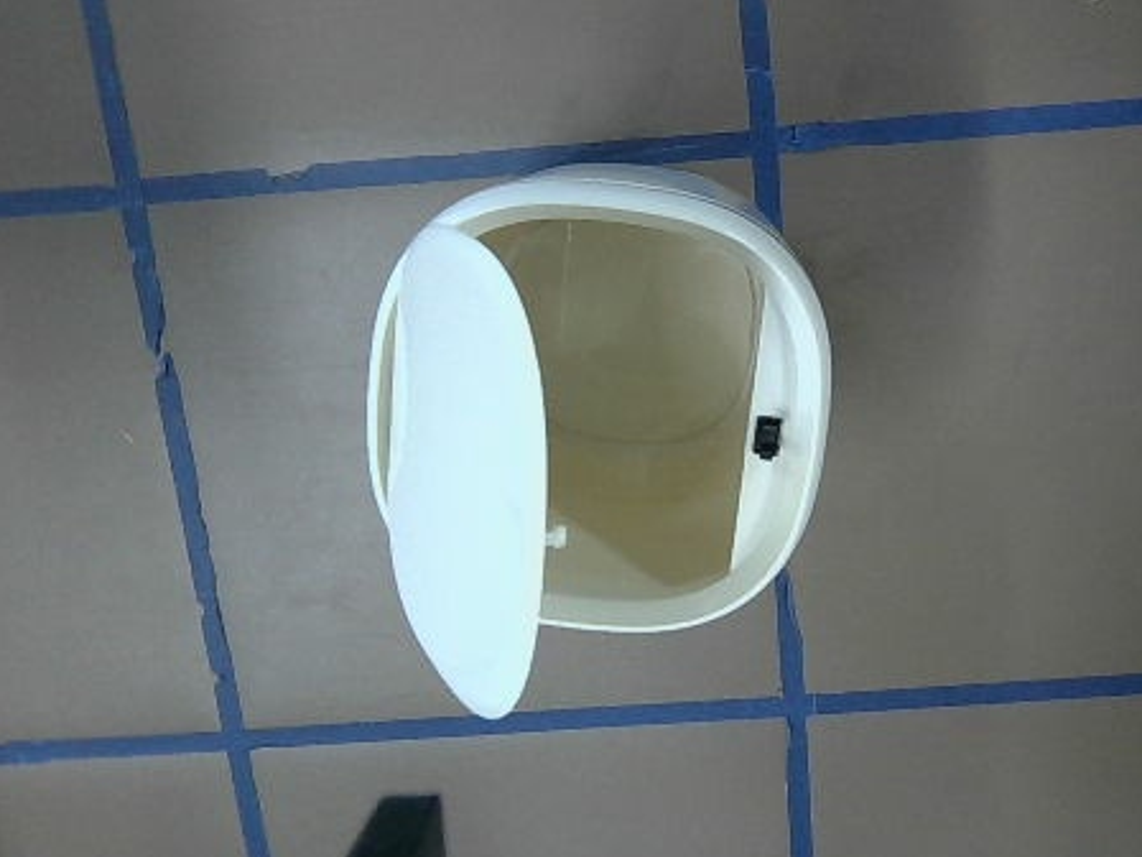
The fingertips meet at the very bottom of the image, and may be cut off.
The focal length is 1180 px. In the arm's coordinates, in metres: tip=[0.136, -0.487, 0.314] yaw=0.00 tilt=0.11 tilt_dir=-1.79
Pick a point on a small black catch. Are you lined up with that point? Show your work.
Small black catch: at (766, 442)
Where the gripper would land: (767, 460)
Offset right in the picture ~ -0.001 m
Offset up in the picture ~ 0.006 m
Picture right, in the arm's axes = (cos(yaw), sin(yaw)) = (cos(0.00), sin(0.00)) = (1.000, 0.000)
Picture up, in the arm's axes = (-sin(yaw), cos(yaw)) = (0.000, 1.000)
Move = offset right * picture right + offset up * picture up = -0.001 * (1.000, 0.000) + 0.006 * (0.000, 1.000) = (-0.001, 0.006) m
New position = tip + move = (0.136, -0.487) + (-0.001, 0.006) = (0.135, -0.481) m
Distance to move = sqrt((-0.001)**2 + 0.006**2) = 0.006 m
Lined up (within 0.02 m)? 0.006 < 0.02, so yes
